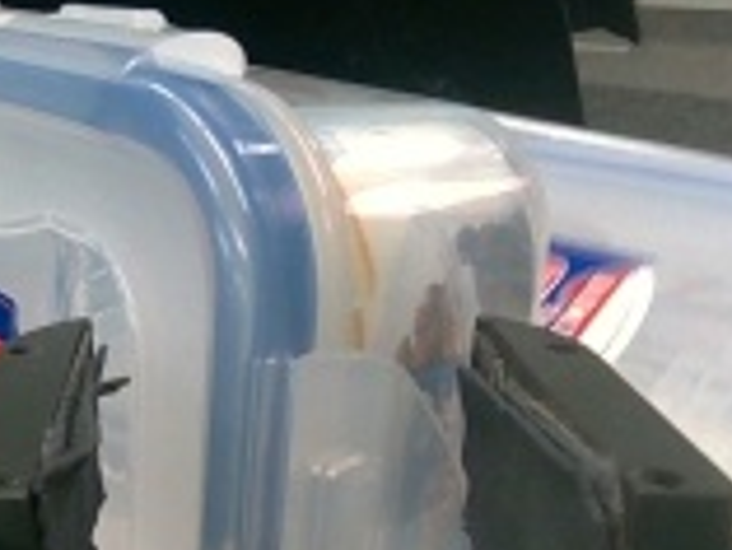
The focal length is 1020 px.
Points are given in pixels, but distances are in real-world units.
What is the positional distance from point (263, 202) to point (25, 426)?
2.7 centimetres

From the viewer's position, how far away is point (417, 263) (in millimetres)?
99

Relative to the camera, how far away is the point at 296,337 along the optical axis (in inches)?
3.42

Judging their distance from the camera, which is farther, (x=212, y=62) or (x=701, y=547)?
(x=212, y=62)

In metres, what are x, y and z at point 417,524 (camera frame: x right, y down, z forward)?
(0.005, 0.026, 0.107)

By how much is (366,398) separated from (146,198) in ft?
0.091

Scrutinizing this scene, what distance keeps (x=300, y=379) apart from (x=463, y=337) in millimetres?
25

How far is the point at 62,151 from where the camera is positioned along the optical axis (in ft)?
0.364

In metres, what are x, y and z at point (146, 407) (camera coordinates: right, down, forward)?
(-0.021, 0.013, 0.097)

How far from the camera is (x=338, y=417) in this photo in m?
0.092

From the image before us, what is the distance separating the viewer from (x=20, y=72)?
4.66 inches

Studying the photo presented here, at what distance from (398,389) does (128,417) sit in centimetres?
2.7

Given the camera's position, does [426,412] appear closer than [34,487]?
No

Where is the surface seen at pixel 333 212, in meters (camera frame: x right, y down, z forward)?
(-0.003, -0.005, 0.089)

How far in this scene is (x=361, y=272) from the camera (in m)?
0.092

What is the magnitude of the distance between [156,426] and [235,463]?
0.46 inches

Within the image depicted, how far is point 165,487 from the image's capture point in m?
0.096

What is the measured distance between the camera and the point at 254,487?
8.9cm

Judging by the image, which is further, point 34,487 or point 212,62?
point 212,62

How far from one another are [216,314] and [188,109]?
1.9 centimetres

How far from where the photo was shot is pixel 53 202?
4.55 inches
